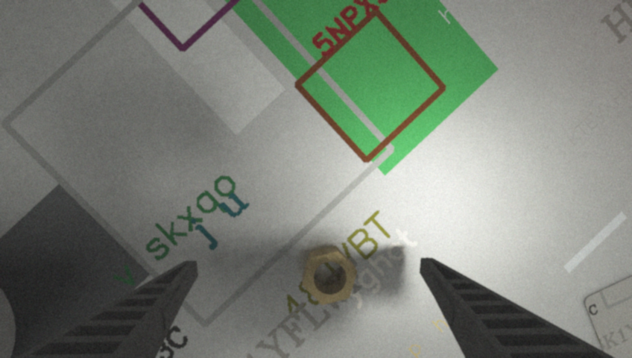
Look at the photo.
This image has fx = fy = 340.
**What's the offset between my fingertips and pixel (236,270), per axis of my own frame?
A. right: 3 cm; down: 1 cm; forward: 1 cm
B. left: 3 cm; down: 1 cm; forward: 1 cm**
B

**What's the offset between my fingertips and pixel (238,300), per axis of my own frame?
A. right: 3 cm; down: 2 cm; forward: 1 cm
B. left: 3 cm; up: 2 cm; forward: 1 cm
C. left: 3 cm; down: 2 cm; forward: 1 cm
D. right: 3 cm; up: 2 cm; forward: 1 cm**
C

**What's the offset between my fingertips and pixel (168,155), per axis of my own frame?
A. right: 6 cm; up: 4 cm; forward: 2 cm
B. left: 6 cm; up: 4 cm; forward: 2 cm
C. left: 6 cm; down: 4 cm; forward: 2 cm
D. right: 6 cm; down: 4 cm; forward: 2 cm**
B

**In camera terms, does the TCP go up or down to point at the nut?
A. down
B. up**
A

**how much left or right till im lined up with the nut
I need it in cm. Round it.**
right: 1 cm

